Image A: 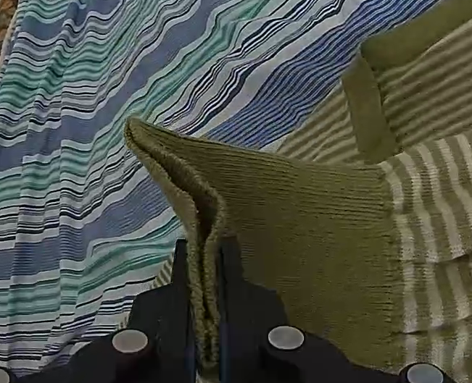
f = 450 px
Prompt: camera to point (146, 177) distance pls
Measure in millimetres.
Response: 469

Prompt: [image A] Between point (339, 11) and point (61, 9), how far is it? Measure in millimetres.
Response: 816

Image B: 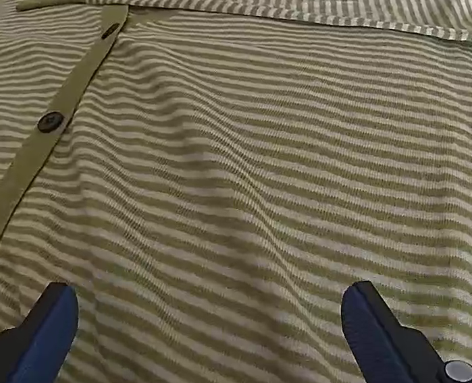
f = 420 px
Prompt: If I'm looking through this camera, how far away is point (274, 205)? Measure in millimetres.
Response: 165

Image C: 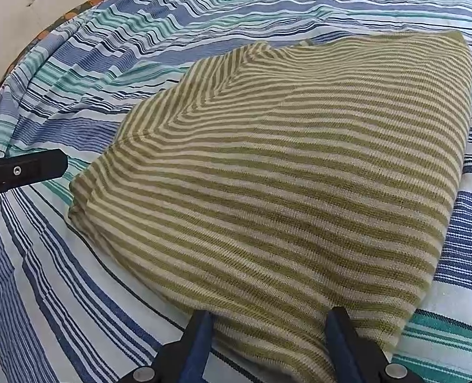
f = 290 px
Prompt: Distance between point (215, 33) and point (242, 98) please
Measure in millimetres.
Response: 323

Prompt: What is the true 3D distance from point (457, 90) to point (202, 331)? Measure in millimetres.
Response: 184

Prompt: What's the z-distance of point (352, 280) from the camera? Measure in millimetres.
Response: 103

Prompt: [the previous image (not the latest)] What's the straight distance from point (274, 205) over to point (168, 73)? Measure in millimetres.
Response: 95

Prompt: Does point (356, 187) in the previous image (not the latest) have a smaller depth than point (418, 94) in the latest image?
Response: No

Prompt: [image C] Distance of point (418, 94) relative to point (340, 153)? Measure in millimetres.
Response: 61

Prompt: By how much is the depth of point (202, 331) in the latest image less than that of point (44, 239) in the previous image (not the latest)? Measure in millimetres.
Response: 64

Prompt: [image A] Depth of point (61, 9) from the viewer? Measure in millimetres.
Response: 891

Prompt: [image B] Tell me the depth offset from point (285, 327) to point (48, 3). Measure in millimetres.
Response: 175

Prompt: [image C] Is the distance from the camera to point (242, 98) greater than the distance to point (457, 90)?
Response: Yes

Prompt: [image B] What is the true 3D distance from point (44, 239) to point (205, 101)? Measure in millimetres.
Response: 98

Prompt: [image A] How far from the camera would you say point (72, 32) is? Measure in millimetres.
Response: 830

